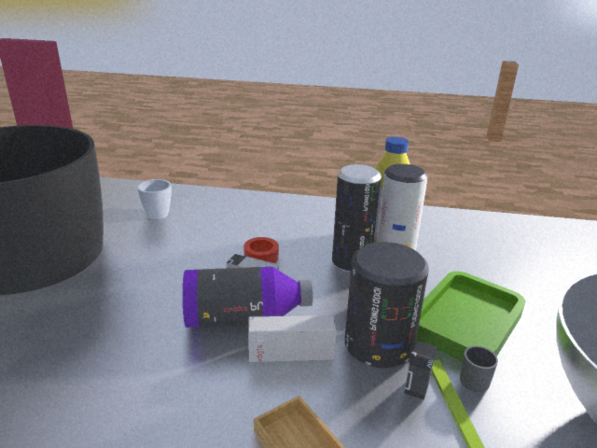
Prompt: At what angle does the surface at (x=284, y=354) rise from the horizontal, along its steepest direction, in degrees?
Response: 90°

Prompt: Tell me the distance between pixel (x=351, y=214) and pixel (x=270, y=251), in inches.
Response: 4.8 in

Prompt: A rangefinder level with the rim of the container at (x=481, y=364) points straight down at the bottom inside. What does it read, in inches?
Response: 1.2 in

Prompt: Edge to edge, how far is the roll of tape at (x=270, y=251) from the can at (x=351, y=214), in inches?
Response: 2.8 in

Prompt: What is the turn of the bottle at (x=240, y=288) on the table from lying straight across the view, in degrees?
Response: 6°

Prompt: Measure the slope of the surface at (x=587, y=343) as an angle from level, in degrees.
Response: 51°

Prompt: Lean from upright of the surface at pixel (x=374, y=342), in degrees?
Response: 0°

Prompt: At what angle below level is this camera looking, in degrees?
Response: 29°

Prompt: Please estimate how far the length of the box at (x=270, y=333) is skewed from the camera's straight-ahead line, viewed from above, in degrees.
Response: 85°

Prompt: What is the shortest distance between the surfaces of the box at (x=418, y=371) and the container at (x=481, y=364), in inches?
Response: 1.3 in

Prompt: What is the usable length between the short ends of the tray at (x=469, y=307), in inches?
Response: 4.5 in

